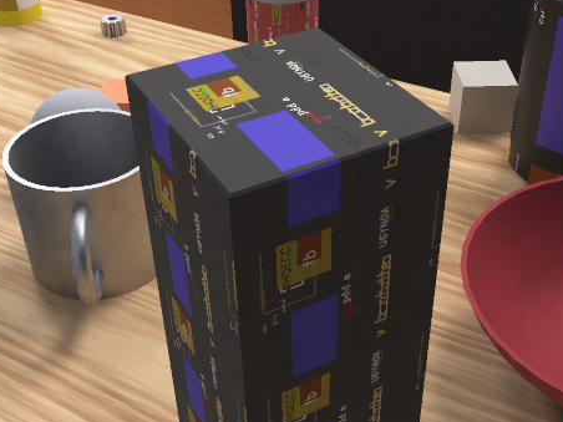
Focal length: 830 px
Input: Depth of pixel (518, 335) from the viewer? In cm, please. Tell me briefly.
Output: Around 43.2 cm.
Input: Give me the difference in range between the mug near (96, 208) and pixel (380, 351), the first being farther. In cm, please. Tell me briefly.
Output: 18.1 cm farther.
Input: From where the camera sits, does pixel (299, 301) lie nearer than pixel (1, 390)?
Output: yes
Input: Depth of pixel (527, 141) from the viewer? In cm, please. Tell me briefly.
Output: Maybe 54.2 cm.
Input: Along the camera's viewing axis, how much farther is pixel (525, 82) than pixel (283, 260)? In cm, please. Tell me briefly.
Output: Looks like 31.3 cm.
